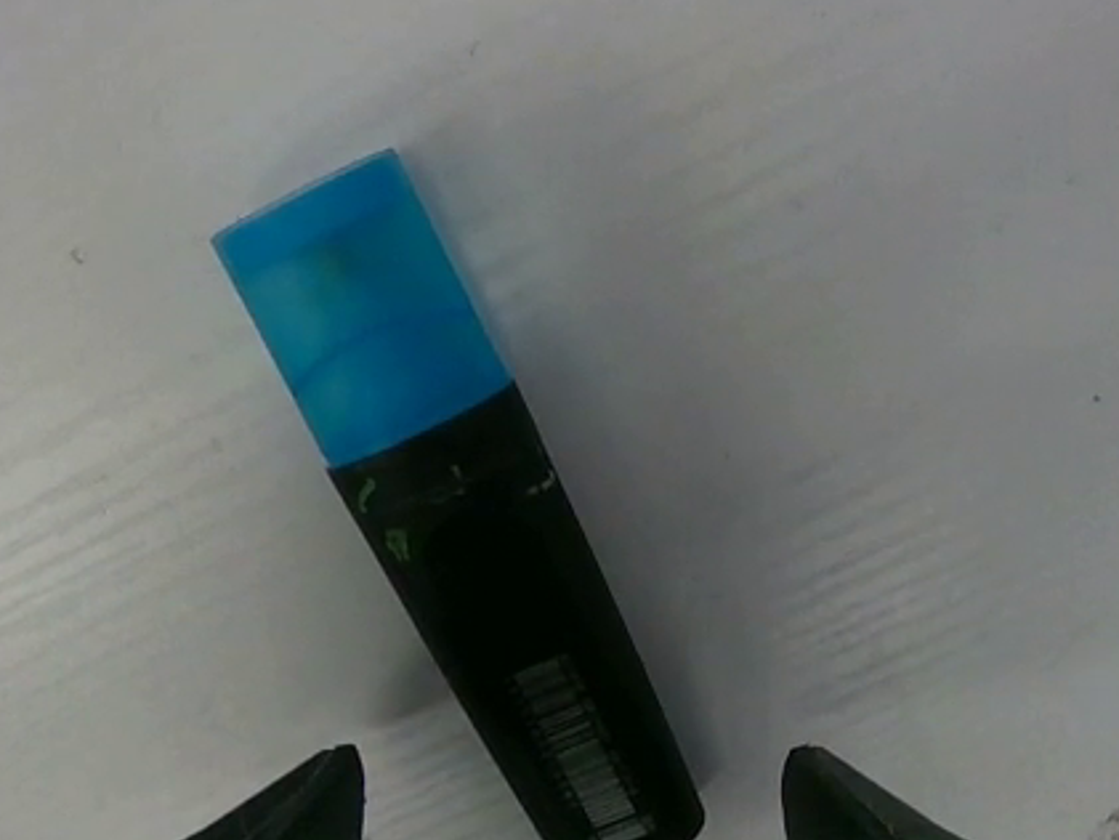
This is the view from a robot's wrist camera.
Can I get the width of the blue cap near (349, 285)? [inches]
1.0 inches
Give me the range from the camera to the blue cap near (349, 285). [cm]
12.4 centimetres
